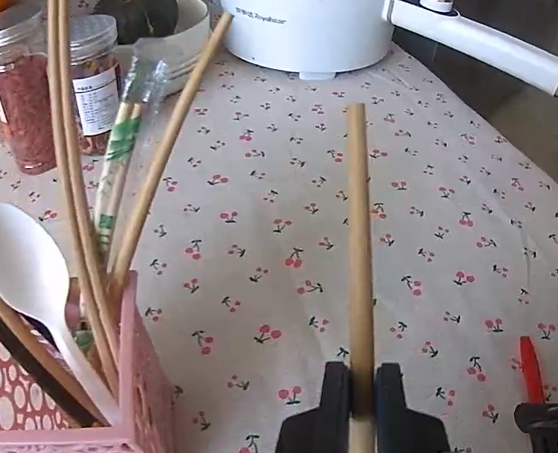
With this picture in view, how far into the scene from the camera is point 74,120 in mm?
157

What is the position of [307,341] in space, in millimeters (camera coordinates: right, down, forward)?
(17, 72, 282)

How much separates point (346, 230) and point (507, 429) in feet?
0.617

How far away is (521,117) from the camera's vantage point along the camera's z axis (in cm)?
107.0

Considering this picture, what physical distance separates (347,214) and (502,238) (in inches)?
5.19

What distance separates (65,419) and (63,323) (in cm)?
6.0

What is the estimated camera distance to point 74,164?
15.9cm

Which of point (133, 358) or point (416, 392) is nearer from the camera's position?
point (133, 358)

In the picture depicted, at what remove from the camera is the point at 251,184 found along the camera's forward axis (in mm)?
383

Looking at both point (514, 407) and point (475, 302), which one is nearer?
point (514, 407)

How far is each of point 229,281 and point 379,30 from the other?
34.1cm

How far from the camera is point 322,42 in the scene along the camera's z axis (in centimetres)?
46.7

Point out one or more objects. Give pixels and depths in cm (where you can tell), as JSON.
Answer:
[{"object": "pink lattice holder", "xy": [65, 435], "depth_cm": 14.1}, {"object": "white spoon", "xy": [24, 264], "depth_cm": 17.2}, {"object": "pale wooden chopstick", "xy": [357, 212]}]

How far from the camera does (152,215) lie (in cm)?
35.6

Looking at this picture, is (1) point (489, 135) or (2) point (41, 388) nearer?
(2) point (41, 388)

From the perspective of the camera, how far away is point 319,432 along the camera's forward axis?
0.086 m

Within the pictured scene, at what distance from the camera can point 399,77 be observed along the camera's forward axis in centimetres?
52.2

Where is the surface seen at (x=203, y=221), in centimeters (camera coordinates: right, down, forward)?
(-5.9, -0.5, 35.3)
